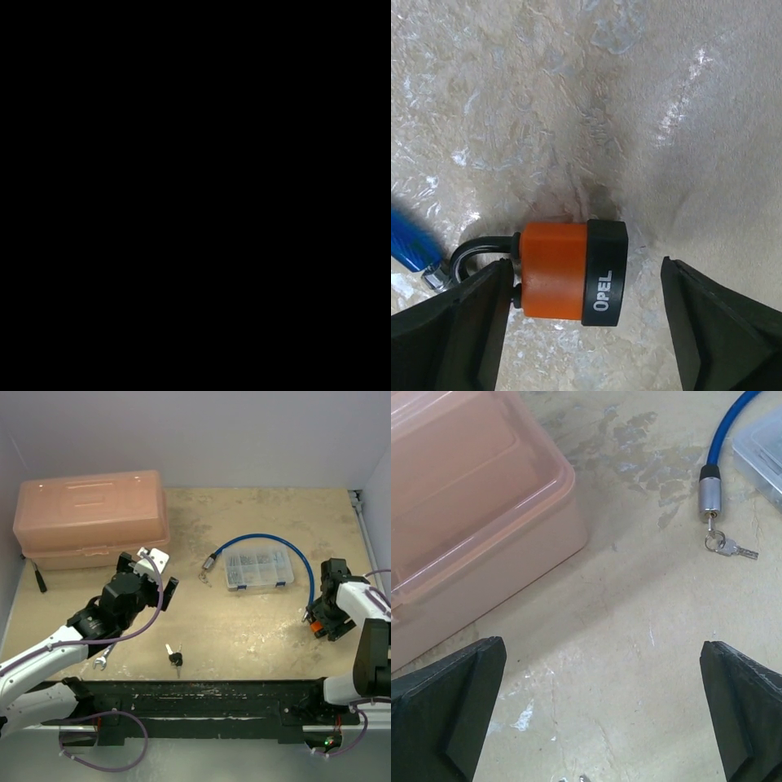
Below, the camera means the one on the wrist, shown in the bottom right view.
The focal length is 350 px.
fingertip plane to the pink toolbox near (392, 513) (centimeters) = 10.5
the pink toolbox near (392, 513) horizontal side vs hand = left
